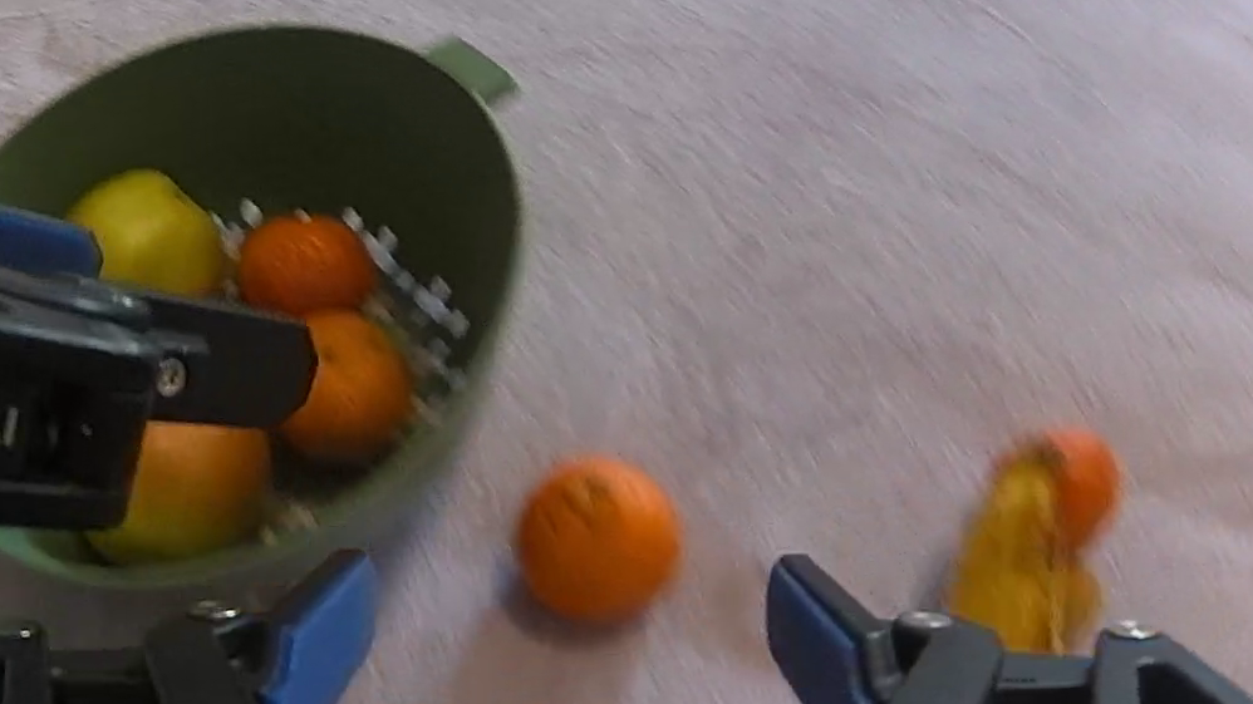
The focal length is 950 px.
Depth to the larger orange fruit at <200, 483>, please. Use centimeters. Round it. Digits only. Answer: 24
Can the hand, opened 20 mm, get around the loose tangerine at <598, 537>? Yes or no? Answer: no
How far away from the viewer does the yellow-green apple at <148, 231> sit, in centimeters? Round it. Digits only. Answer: 28
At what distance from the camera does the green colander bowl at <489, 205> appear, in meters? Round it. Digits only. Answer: 0.28
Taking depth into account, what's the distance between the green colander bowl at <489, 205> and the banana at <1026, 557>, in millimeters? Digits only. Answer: 185
